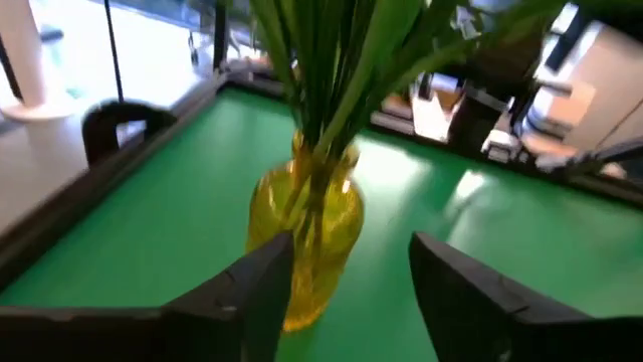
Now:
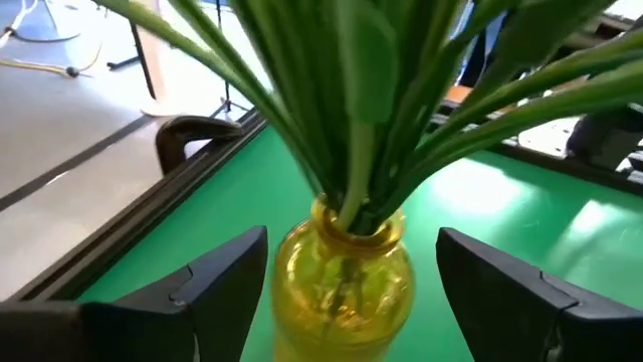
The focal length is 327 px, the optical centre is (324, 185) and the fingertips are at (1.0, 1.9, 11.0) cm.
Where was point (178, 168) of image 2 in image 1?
[107, 154]
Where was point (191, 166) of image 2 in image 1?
[126, 148]
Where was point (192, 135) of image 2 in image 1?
[122, 117]
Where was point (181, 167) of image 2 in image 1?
[111, 153]
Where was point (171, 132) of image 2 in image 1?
[98, 115]
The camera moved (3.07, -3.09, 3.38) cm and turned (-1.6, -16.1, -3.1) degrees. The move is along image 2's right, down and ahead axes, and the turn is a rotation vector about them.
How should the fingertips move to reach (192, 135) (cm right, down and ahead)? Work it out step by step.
Match in image 1: (122, 117)
Lens distortion: small
With the camera's turn undone = (122, 117) rotated by (1.6, 16.1, 3.1) degrees = (235, 108)
Disparity in x = 235 - 192 = 43 px
Pixels from centre = 235 - 324 = -89 px
Depth = (focal length * move right - pixels from centre * move ahead) / disparity = (327 * 3.07 - (-89) * 3.38) / 43 = (1003.89 - (-300.82)) / 43 = 1304.71 / 43 = 30.3 cm
Right of the camera = (x - centre x) * depth / focal length = (192 - 324) * 30.3 / 327 = -12.2 cm
Down from the camera = (y - centre y) * depth / focal length = (135 - 185) * 30.3 / 327 = -4.6 cm
From the fingertips = (right, down, depth) - fingertips = (-12.2, -4.6, 30.3) - (1.0, 1.9, 11.0) = (-13.2, -6.5, 19.3) cm
Between the fingers? no
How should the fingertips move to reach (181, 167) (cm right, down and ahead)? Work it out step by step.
Match in image 1: (111, 153)
Lens distortion: small
With the camera's turn undone = (111, 153) rotated by (1.6, 16.1, 3.1) degrees = (226, 140)
Disparity in x = 226 - 181 = 45 px
Pixels from centre = 226 - 324 = -98 px
Depth = (focal length * move right - pixels from centre * move ahead) / disparity = (327 * 3.07 - (-98) * 3.38) / 45 = (1003.89 - (-331.24)) / 45 = 1335.13 / 45 = 29.7 cm
Right of the camera = (x - centre x) * depth / focal length = (181 - 324) * 29.7 / 327 = -13.0 cm
Down from the camera = (y - centre y) * depth / focal length = (167 - 185) * 29.7 / 327 = -1.6 cm
From the fingertips = (right, down, depth) - fingertips = (-13.0, -1.6, 29.7) - (1.0, 1.9, 11.0) = (-14.0, -3.5, 18.7) cm
Between the fingers? no
